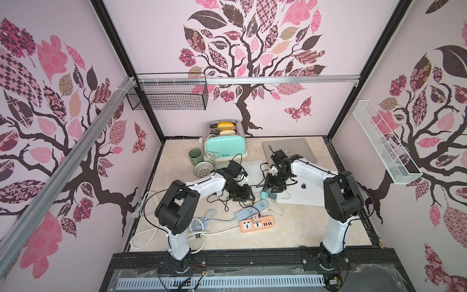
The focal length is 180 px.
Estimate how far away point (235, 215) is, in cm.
86.9
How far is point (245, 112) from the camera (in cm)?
113.2
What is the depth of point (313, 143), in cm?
119.8
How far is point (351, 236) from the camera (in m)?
0.825
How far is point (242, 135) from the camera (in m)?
1.007
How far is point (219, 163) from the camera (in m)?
1.079
